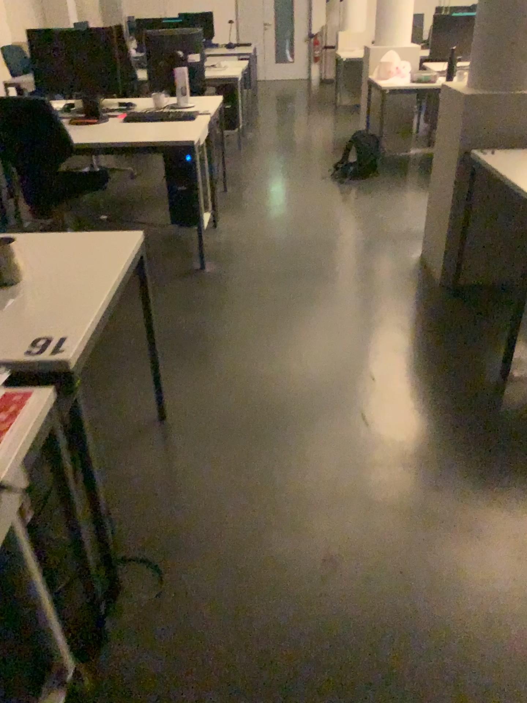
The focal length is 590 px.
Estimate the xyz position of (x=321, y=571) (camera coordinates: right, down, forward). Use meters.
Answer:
(0.16, 0.62, 1.61)

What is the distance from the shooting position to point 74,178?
3.44m

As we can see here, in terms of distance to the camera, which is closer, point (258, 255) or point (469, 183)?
point (469, 183)

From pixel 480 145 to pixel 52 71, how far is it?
2.51 m

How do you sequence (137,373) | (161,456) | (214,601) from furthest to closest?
(137,373) > (161,456) > (214,601)

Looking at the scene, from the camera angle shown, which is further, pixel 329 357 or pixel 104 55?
pixel 104 55

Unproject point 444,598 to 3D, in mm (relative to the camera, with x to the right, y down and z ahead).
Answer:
(474, 662, 1523)

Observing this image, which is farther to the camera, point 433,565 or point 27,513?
point 433,565

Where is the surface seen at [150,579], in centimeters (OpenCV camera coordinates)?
(-30, 64, 160)

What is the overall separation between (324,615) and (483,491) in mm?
688

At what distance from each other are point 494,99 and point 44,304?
2323 millimetres

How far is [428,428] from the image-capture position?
2139 millimetres

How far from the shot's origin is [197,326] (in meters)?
2.85

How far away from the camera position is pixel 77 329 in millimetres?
1301

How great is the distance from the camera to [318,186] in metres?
4.89

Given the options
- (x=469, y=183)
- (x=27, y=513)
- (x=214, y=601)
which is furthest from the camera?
(x=469, y=183)

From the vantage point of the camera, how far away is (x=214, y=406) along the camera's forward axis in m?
2.28

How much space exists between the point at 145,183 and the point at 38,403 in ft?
13.8

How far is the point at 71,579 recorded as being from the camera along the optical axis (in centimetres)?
150

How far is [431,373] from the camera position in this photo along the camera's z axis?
2.45m

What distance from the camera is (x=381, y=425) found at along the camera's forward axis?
2.16 meters

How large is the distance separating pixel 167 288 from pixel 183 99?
152cm

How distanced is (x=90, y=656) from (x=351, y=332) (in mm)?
1787
